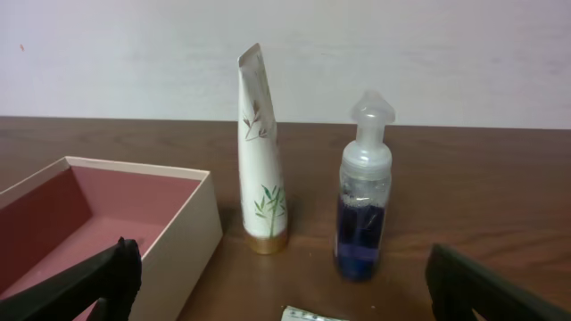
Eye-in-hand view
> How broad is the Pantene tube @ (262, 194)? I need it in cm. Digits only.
3.5
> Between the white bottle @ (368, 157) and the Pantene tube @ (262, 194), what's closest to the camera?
white bottle
